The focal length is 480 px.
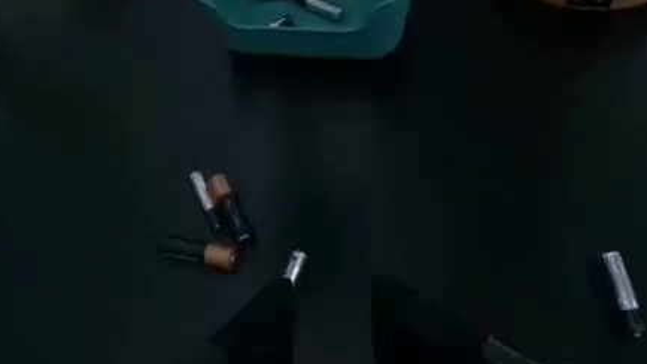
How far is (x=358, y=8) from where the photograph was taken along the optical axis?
15.08 inches

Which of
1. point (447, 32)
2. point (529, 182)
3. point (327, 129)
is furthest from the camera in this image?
point (447, 32)

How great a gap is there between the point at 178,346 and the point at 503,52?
28.9 cm

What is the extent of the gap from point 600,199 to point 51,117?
0.386 m

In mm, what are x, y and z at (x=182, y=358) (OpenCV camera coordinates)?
(-81, 101, 265)

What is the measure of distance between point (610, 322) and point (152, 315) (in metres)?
0.250

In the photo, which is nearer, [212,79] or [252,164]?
[252,164]

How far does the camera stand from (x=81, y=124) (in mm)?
361

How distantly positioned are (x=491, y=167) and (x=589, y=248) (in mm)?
70

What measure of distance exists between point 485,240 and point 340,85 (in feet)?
0.481

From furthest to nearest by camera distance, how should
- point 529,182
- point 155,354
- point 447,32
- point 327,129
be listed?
point 447,32, point 327,129, point 529,182, point 155,354

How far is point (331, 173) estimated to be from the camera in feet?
1.040

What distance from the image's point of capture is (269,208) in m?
0.309

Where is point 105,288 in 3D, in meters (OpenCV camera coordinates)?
(-0.138, 0.067, 0.291)

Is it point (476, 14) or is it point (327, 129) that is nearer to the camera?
point (327, 129)

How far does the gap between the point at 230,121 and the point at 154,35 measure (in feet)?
0.400

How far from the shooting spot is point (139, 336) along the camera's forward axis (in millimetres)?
274

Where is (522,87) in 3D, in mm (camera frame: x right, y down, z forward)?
(130, -62, 336)

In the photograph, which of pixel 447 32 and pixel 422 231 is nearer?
pixel 422 231

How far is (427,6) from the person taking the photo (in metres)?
0.382

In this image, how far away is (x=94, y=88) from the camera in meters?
0.378

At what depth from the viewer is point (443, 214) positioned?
296 millimetres

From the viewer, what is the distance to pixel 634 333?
0.247m
